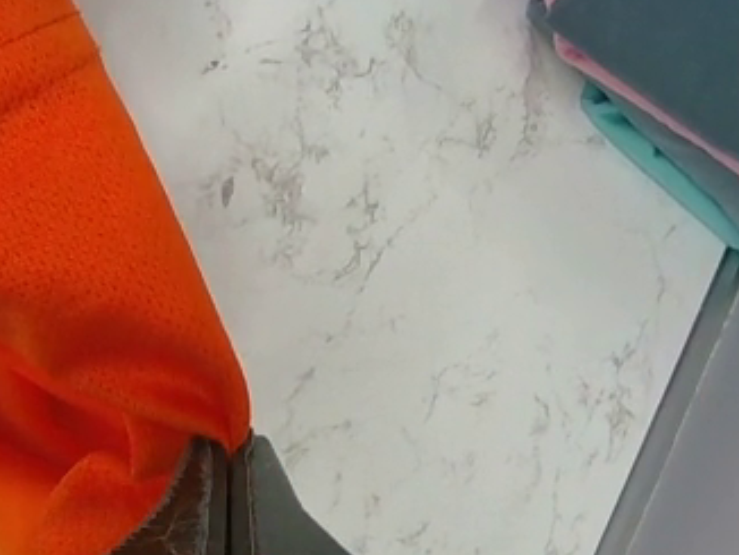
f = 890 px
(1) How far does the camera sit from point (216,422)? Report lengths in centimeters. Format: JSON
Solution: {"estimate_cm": 14.8}
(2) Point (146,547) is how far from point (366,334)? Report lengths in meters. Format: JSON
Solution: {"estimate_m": 0.334}
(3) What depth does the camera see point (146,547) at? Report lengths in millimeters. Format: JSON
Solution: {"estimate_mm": 92}
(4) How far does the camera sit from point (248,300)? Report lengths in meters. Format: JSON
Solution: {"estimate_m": 0.395}
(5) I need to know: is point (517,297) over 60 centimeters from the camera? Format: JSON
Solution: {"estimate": false}
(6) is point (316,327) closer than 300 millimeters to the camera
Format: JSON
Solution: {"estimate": false}
